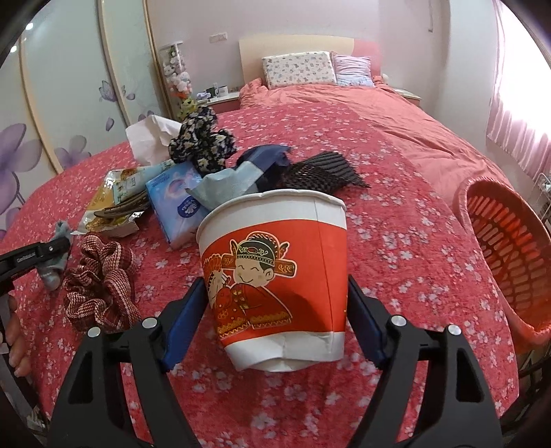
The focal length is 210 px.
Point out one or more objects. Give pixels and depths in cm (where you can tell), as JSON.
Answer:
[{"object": "dark floral scrunchie", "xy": [200, 145], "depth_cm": 18.2}, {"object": "red-and-white paper cup", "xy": [276, 248], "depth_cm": 8.7}, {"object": "orange basket", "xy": [499, 241]}, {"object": "red woven scrunchie", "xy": [100, 283]}, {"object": "blue tissue pack", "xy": [176, 196], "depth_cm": 16.3}]

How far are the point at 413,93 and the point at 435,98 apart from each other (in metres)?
0.44

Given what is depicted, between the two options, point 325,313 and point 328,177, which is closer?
point 325,313

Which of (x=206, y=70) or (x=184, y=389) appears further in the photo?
(x=206, y=70)

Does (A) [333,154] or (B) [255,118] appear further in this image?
(B) [255,118]

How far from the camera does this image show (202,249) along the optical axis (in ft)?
0.34

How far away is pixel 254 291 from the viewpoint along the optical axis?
82 millimetres

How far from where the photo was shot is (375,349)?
2.37 inches

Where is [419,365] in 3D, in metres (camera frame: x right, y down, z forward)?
(0.085, 0.084, 0.083)

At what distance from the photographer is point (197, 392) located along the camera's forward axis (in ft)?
0.29

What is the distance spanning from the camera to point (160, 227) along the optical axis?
180 mm

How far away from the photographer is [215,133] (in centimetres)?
18.2

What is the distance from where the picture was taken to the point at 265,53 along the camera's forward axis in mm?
1537

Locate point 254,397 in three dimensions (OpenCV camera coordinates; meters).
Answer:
(-0.011, 0.093, 0.086)

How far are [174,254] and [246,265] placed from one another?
0.10 m

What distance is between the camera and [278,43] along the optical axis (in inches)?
58.13

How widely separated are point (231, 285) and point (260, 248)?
2.0 centimetres

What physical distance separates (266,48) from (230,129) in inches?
75.19
